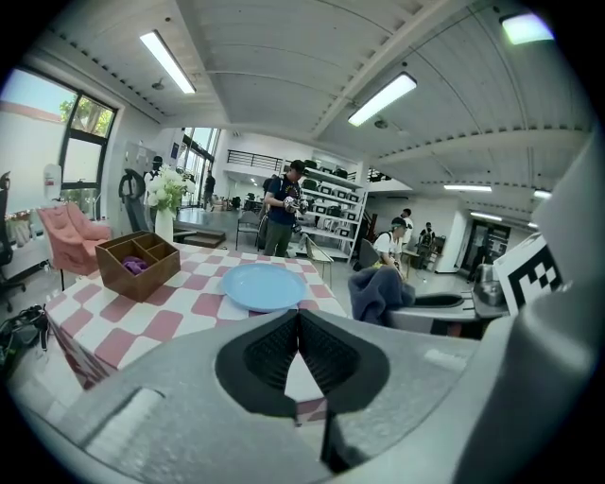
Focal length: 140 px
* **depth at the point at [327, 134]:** 281 cm.
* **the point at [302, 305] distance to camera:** 38 cm.
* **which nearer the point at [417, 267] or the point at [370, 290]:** The point at [370, 290].
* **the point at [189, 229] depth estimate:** 293 cm.
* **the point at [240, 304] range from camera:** 32 cm.
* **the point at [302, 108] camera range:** 206 cm.
